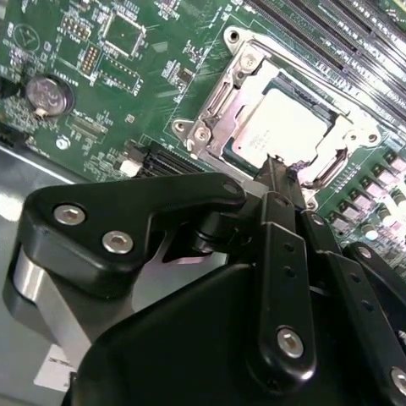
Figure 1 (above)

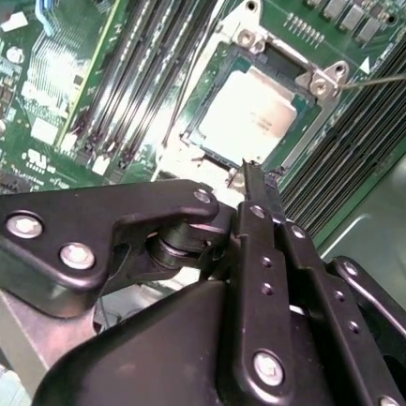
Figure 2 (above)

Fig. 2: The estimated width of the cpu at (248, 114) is 4.2 centimetres.
